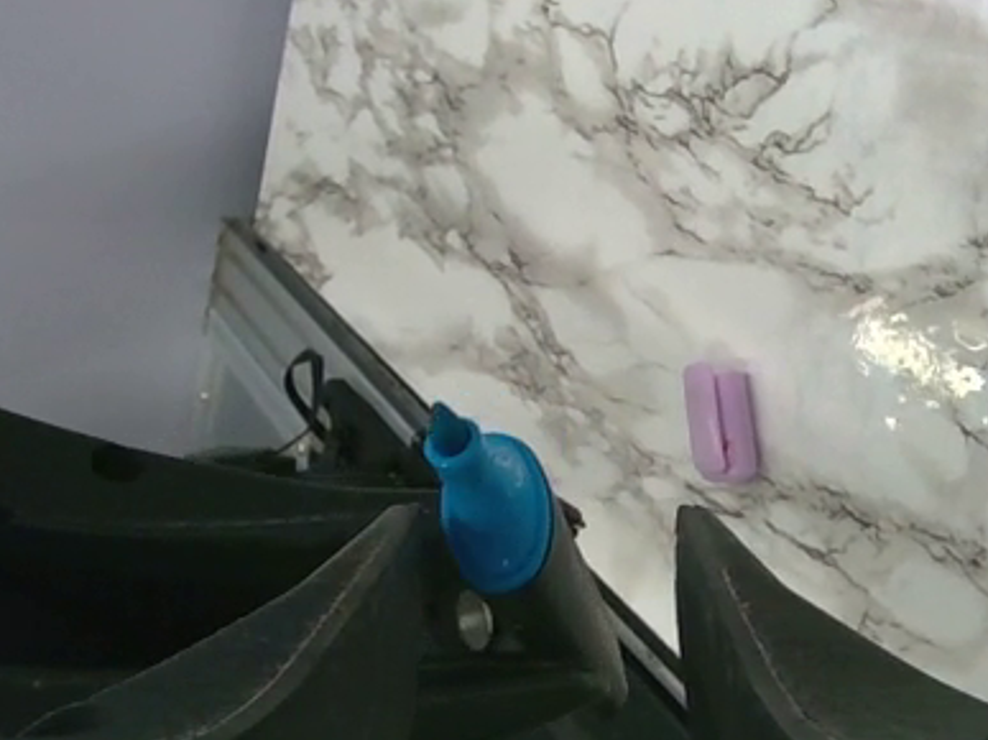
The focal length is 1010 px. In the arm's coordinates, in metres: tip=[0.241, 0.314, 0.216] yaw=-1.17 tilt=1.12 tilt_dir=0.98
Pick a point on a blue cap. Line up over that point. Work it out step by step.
Blue cap: pixel (494, 486)
Spot straight below the gripper: (547, 533)
Gap right in the image ≈ -0.004 m
Gap up in the image ≈ 0.007 m
Image right, in the arm's axes = (cos(yaw), sin(yaw)) = (cos(-1.17), sin(-1.17)) = (0.390, -0.921)
Image up, in the arm's axes = (-sin(yaw), cos(yaw)) = (0.921, 0.390)
Move = gap right × image right + gap up × image up = -0.004 × (0.390, -0.921) + 0.007 × (0.921, 0.390) = (0.005, 0.006) m
New position = tip + move = (0.241, 0.314) + (0.005, 0.006) = (0.246, 0.320) m
Length of the move = √(0.005² + 0.006²) = 0.008 m
Lined up before moving (within 0.02 m)? 0.008 < 0.02, so yes
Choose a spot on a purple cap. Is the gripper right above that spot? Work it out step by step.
Purple cap: pixel (716, 394)
Spot straight below the gripper: (547, 533)
Gap right in the image ≈ -0.130 m (measured in the arm's xy plane; from this camera angle, the point appears right of the landing spot)
Gap up in the image ≈ 0.017 m
Image right, in the arm's axes = (cos(yaw), sin(yaw)) = (cos(-1.17), sin(-1.17)) = (0.390, -0.921)
Image up, in the arm's axes = (-sin(yaw), cos(yaw)) = (0.921, 0.390)
Move = gap right × image right + gap up × image up = -0.130 × (0.390, -0.921) + 0.017 × (0.921, 0.390) = (-0.035, 0.126) m
New position = tip + move = (0.241, 0.314) + (-0.035, 0.126) = (0.206, 0.440) m
Length of the move = √((-0.035)² + 0.126²) = 0.131 m
Lined up (within 0.02 m)? 0.131 ≥ 0.02, so no
